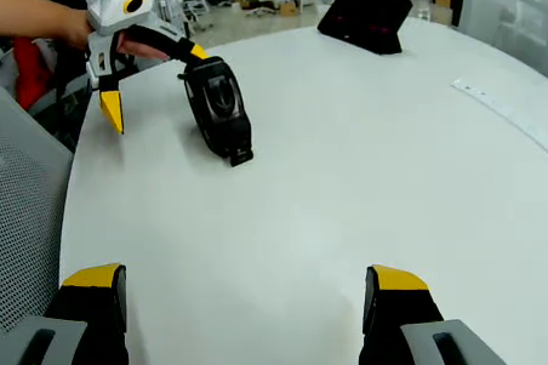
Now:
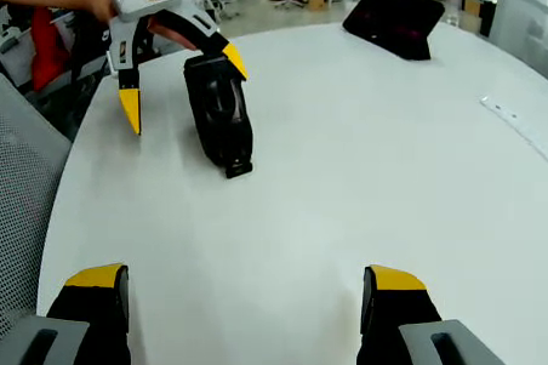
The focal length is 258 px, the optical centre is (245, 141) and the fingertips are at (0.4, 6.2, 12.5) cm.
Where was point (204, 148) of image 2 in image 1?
[208, 142]
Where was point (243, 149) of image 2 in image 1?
[244, 140]
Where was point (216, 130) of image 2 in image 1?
[219, 124]
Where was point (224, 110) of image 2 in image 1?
[226, 106]
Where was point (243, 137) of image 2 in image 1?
[242, 130]
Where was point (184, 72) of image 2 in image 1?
[184, 77]
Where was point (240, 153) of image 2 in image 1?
[242, 143]
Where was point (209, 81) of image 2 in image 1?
[212, 81]
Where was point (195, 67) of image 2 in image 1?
[197, 70]
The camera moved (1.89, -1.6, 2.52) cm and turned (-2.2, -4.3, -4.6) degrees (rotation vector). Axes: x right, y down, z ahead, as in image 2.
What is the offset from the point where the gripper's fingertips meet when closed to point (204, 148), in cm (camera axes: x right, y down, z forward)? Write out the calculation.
Same point in image 1: (208, 142)
Lens distortion: small
Without the rotation = (208, 142) rotated by (2.2, 4.3, 4.6) degrees = (228, 130)
Disparity in x = 228 - 204 = 24 px
Pixels from centre = 228 - 245 = -17 px
Depth = (focal length * move right - pixels from centre * move ahead) / disparity = (258 * 1.89 - (-17) * 2.52) / 24 = (487.62 - (-42.84)) / 24 = 530.46 / 24 = 22.1 cm
Right of the camera = (x - centre x) * depth / focal length = (204 - 245) * 22.1 / 258 = -3.5 cm
Down from the camera = (y - centre y) * depth / focal length = (148 - 141) * 22.1 / 258 = 0.6 cm
From the fingertips = (right, down, depth) - fingertips = (-3.5, 0.6, 22.1) - (0.4, 6.2, 12.5) = (-3.9, -5.6, 9.6) cm
Is that point where the fingertips would close? no
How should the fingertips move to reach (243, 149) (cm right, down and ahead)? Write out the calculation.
Same point in image 1: (244, 140)
Lens distortion: small
Without the rotation = (244, 140) rotated by (2.2, 4.3, 4.6) degrees = (264, 131)
Disparity in x = 264 - 243 = 21 px
Pixels from centre = 264 - 245 = 19 px
Depth = (focal length * move right - pixels from centre * move ahead) / disparity = (258 * 1.89 - 19 * 2.52) / 21 = (487.62 - 47.88) / 21 = 439.74 / 21 = 20.9 cm
Right of the camera = (x - centre x) * depth / focal length = (243 - 245) * 20.9 / 258 = -0.2 cm
Down from the camera = (y - centre y) * depth / focal length = (149 - 141) * 20.9 / 258 = 0.6 cm
From the fingertips = (right, down, depth) - fingertips = (-0.2, 0.6, 20.9) - (0.4, 6.2, 12.5) = (-0.6, -5.6, 8.4) cm
Is that point where the fingertips would close? no
